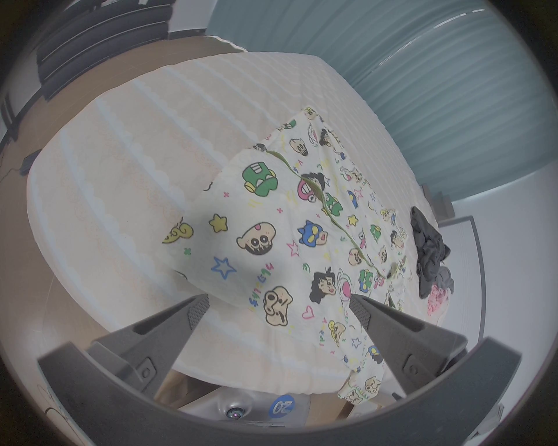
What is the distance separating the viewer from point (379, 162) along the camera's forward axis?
1.694 feet

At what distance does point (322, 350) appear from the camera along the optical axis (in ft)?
0.64

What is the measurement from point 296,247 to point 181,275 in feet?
0.47

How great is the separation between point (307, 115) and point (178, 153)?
30.7cm

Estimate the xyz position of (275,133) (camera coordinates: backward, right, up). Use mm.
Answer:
(-248, -6, 163)

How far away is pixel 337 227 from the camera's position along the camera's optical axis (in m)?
0.27

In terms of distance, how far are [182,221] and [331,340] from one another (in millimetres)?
283

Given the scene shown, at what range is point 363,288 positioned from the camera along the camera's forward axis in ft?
0.89

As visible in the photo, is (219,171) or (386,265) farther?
(386,265)

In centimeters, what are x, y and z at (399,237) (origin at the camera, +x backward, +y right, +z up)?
(-37.8, 36.5, -4.5)

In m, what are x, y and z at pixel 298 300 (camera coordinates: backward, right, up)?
(-0.190, 0.027, -0.106)

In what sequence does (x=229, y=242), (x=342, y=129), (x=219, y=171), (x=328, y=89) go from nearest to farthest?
(x=229, y=242) → (x=219, y=171) → (x=342, y=129) → (x=328, y=89)

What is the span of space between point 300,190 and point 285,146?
0.09 m

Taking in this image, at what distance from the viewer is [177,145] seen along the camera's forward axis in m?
0.17

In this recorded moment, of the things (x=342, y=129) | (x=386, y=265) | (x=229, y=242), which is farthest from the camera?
(x=342, y=129)

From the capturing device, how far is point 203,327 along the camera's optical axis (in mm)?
133

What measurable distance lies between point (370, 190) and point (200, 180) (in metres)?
0.41

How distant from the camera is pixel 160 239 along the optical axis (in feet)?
0.44

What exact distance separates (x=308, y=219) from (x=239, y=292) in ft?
0.46

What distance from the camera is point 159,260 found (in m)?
0.13

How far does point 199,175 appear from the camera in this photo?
0.17m

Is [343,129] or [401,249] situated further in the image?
[343,129]

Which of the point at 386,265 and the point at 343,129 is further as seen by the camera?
the point at 343,129
